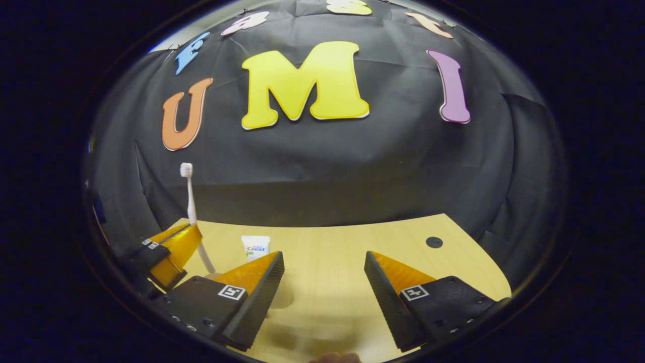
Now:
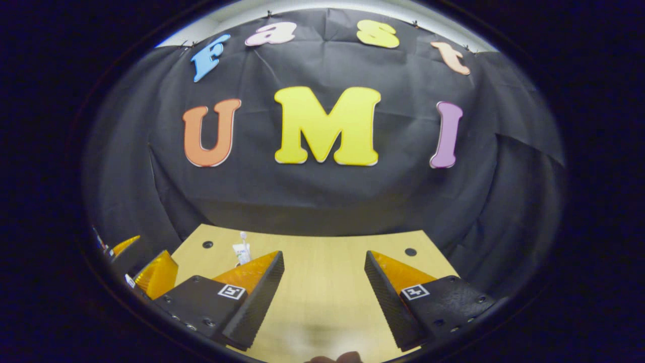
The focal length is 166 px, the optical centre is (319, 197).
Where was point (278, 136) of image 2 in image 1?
[245, 101]
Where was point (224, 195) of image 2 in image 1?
[195, 180]
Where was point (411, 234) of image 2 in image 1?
[432, 218]
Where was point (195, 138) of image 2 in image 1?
[171, 123]
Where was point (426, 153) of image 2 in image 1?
[432, 101]
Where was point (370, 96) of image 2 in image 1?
[345, 46]
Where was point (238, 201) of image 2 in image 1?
[208, 185]
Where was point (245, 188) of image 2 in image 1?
[213, 167]
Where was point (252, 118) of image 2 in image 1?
[221, 90]
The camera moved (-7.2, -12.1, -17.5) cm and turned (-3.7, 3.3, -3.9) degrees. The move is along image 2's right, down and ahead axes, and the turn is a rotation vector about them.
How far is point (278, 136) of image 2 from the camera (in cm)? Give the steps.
Same point in image 1: (245, 101)
Lens distortion: too large to triangulate
Depth ≈ 50.6 cm
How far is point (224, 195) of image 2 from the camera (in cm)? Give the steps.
Same point in image 1: (195, 180)
Lens distortion: too large to triangulate
Depth ≈ 61.6 cm
